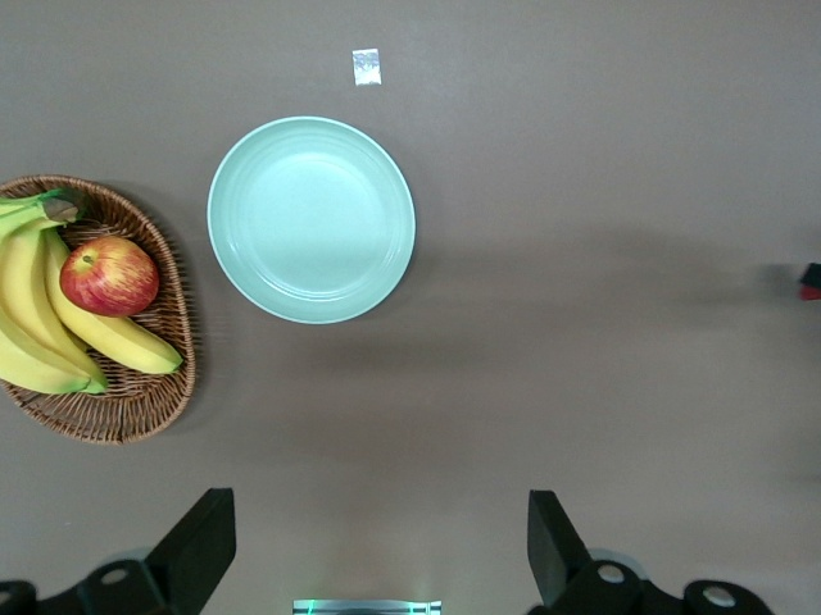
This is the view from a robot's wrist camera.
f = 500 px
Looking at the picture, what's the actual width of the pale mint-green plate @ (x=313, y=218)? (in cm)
19.8 cm.
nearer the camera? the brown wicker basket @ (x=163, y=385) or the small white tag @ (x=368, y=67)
The small white tag.
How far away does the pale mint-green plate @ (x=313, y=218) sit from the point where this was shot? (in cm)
49.5 cm.
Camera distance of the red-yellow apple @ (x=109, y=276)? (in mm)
436 mm.
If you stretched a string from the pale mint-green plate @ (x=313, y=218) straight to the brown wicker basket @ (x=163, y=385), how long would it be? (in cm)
24.9 cm.
